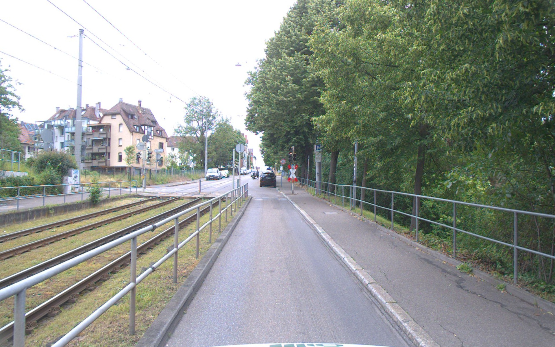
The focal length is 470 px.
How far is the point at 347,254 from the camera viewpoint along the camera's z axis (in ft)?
28.8

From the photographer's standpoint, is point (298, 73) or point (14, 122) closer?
point (298, 73)

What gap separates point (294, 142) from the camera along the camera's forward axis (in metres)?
41.5

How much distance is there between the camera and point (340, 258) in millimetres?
8931

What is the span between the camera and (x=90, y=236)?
594 inches

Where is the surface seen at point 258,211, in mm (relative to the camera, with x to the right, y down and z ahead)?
(-972, 1629, 19482)

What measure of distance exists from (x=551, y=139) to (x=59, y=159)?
2733 cm

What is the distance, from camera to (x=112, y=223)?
60.7 feet

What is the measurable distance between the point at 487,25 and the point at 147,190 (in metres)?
36.3

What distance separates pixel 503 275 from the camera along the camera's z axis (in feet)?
23.3

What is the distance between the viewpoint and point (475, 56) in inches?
258

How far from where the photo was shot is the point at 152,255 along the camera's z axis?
39.3 ft

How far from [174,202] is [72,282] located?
789 inches

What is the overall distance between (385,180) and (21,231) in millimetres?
14197

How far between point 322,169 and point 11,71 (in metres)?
57.4

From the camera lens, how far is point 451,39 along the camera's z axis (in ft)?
17.6

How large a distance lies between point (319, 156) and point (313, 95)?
8572mm

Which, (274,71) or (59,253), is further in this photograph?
(274,71)

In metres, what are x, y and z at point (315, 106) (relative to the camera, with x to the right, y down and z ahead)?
(2.01, -3.63, 27.81)

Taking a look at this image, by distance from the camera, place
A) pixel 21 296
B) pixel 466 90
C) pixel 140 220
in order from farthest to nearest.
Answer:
pixel 140 220 > pixel 466 90 > pixel 21 296

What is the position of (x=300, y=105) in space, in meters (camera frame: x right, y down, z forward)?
(1.00, -3.34, 25.33)

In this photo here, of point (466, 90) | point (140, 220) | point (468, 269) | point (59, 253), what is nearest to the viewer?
point (466, 90)

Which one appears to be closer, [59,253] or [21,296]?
[21,296]
